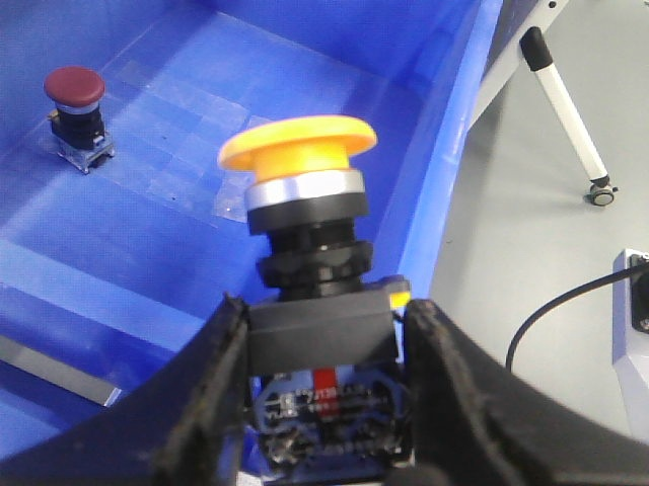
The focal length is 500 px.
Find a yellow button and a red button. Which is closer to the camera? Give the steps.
Yellow button: at (296, 146), depth: about 11.1 cm
Red button: at (75, 86), depth: about 34.8 cm
Compare the depths: 11.1 < 34.8
Closer: yellow button
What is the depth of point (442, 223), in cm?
24.0
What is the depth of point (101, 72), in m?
0.464
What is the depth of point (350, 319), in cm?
10.6
